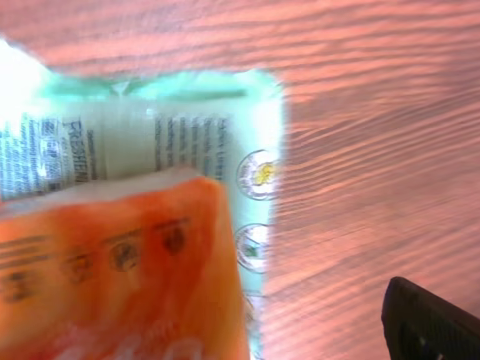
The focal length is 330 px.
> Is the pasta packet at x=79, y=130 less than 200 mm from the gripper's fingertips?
Yes
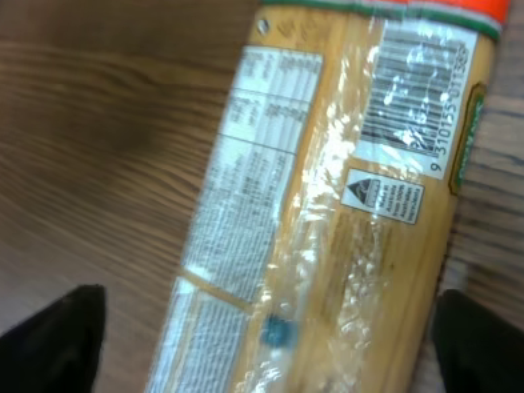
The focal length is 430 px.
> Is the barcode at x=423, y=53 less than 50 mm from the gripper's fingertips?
No
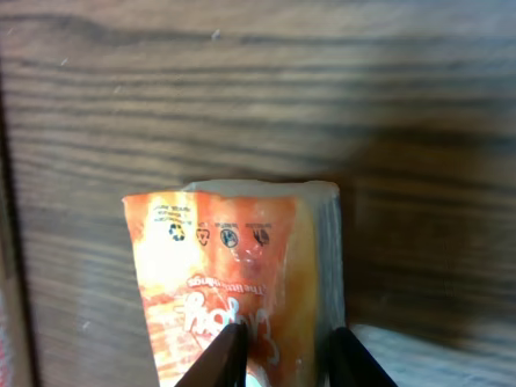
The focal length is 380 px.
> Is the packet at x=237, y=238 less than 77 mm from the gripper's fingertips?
Yes
